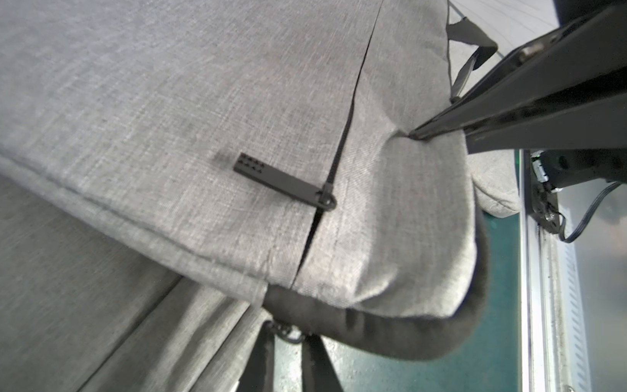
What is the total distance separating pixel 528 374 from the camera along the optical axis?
31.5 centimetres

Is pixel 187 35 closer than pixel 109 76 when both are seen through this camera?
No

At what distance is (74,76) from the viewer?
0.260ft

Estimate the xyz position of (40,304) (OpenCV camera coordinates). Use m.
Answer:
(-0.109, 0.041, 0.093)

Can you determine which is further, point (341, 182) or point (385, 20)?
point (385, 20)

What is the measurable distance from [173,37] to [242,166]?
0.067 meters

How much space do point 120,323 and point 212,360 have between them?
0.043 metres

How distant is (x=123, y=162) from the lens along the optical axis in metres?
0.073

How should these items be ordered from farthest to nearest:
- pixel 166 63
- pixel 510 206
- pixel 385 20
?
pixel 510 206, pixel 385 20, pixel 166 63

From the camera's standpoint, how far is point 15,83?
0.235 feet

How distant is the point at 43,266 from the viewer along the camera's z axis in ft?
0.316

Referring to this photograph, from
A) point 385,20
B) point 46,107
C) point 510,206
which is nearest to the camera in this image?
point 46,107

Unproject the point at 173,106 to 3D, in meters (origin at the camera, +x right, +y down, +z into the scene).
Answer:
(-0.049, -0.029, 0.085)

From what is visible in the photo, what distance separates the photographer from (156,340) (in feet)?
0.367

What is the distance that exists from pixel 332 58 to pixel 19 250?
0.160 meters

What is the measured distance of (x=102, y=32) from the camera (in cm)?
9.0

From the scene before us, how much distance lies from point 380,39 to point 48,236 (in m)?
0.198

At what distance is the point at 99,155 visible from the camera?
0.071 meters

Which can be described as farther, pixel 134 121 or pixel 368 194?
pixel 368 194

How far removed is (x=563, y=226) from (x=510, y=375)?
0.754 ft

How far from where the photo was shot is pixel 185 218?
7.4 centimetres

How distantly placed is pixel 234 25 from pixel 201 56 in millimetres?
29

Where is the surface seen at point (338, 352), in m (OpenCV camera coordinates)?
(0.019, 0.117, 0.209)
